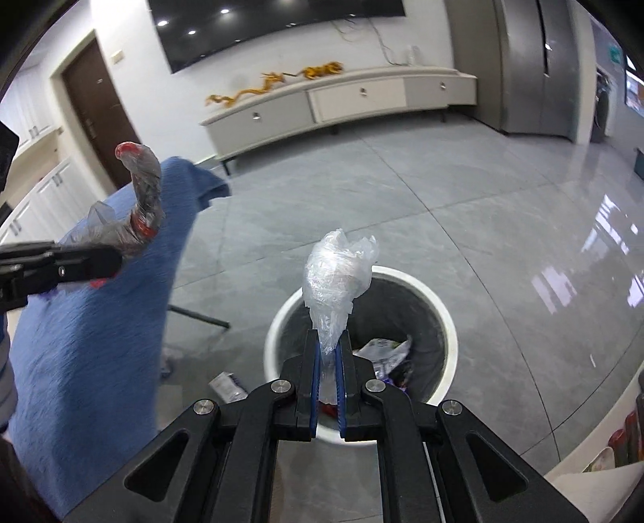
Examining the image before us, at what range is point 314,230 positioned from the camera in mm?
863

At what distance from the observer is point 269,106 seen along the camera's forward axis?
1147 millimetres

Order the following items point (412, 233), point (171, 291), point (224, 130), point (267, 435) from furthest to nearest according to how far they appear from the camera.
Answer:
point (224, 130)
point (412, 233)
point (171, 291)
point (267, 435)

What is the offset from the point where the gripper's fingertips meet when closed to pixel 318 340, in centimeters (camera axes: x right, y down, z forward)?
(-0.5, -0.6, -2.0)

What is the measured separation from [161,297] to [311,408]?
0.288 m

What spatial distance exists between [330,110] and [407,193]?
78.5 centimetres

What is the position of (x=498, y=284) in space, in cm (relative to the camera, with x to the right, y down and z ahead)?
(47.0, 2.8, 56.5)

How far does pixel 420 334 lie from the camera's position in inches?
14.33

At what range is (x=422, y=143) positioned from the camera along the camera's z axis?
3.865 feet

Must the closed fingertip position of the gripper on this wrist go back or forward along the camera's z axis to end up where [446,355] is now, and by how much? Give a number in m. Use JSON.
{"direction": "forward", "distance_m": 0.132}

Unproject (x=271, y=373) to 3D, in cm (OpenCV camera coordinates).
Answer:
(-7.0, 12.5, 29.0)

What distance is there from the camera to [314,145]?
1.405m

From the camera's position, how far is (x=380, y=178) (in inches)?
39.49

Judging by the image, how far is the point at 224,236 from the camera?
0.976 meters

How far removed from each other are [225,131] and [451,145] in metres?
1.286

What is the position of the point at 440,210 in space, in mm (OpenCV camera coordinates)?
(401, -225, 798)

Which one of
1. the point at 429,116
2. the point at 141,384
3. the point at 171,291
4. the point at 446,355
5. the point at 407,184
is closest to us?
the point at 141,384

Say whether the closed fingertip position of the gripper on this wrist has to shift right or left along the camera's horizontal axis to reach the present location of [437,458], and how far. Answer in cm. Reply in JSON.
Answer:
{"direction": "right", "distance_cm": 3.3}

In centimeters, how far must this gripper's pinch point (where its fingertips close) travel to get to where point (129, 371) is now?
23.0

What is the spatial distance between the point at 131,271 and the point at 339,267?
252 mm

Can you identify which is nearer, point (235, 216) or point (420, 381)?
point (420, 381)

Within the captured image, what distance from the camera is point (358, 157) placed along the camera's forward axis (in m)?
1.178

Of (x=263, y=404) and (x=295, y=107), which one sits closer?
(x=263, y=404)

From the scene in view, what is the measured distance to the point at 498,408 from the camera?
1.242 feet

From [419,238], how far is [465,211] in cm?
23.4

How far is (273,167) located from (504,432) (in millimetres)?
1516

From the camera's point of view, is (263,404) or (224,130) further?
(224,130)
